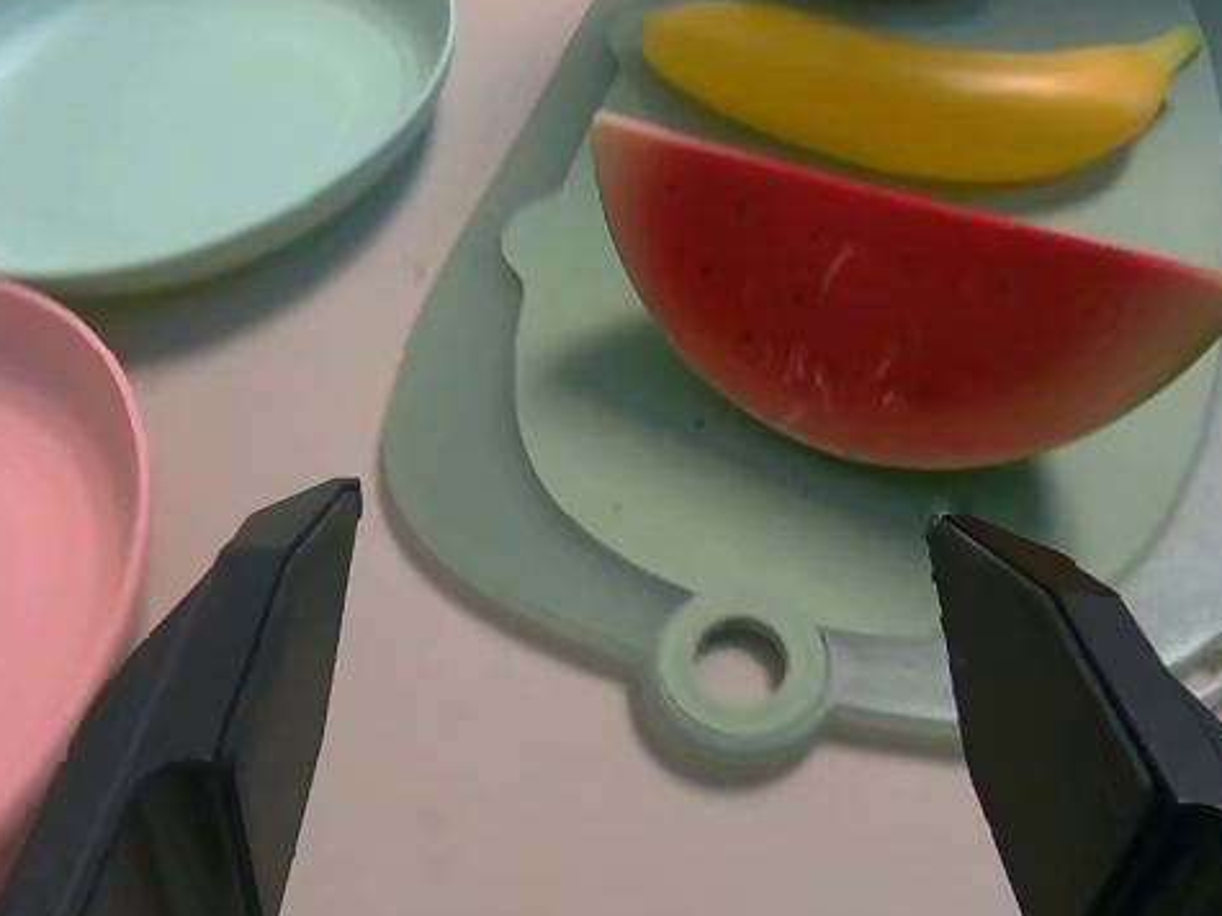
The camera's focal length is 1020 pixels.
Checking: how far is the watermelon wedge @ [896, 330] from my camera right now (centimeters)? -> 18.6 cm
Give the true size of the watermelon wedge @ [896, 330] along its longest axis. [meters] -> 0.103 m
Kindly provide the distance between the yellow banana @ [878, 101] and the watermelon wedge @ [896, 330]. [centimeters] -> 10.7 cm
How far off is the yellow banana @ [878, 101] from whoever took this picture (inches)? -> 10.4 in
